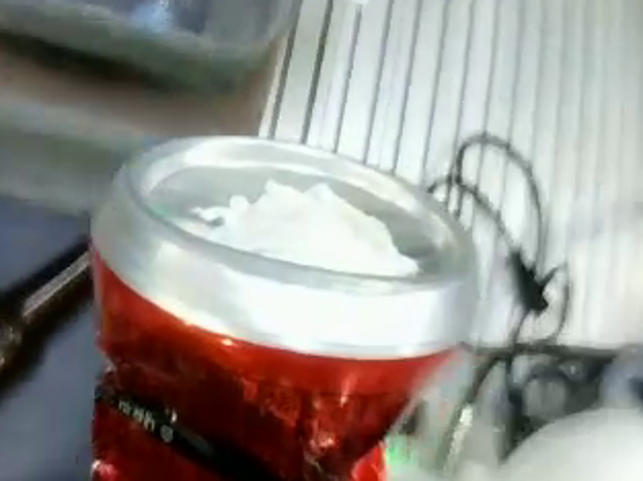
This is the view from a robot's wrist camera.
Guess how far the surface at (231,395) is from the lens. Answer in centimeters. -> 10.4 centimeters
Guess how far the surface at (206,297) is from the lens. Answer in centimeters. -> 10.0 centimeters
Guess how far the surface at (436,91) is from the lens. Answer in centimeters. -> 71.3 centimeters
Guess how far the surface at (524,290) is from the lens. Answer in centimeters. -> 72.0 centimeters
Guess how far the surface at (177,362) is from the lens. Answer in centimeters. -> 10.4 centimeters
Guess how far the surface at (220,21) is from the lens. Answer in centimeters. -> 47.3 centimeters
